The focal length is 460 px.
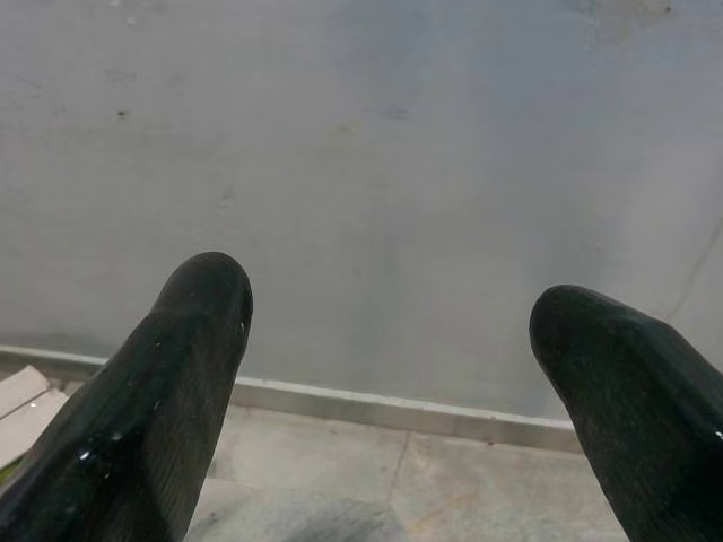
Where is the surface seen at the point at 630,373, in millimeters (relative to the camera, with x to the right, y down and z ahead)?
(41, 16, 71)

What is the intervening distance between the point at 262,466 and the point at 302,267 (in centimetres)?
41.7

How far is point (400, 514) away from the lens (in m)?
0.84

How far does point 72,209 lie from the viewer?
0.80 meters

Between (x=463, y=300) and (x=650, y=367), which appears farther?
(x=463, y=300)

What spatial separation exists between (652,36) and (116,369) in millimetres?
648

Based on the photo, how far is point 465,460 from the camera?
0.92 m

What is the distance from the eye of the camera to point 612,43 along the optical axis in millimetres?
530

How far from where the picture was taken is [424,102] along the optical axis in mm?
594

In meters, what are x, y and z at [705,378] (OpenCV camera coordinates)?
(0.048, 0.015, 0.064)

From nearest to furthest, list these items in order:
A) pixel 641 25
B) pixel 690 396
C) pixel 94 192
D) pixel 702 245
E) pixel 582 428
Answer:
pixel 690 396
pixel 582 428
pixel 641 25
pixel 702 245
pixel 94 192

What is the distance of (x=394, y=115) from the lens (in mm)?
610

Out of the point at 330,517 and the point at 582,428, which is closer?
the point at 582,428

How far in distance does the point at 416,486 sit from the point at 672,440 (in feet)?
2.98

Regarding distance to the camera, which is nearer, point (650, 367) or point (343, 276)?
point (650, 367)

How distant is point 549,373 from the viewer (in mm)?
98

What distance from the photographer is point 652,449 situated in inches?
2.59

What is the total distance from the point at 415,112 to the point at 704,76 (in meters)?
0.34

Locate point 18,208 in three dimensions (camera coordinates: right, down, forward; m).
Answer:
(-0.610, -0.109, 0.808)

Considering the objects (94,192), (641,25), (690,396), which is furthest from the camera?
(94,192)

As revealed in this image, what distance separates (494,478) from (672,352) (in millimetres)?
939

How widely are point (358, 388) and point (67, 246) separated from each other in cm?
60.8

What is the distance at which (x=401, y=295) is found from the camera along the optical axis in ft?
2.60
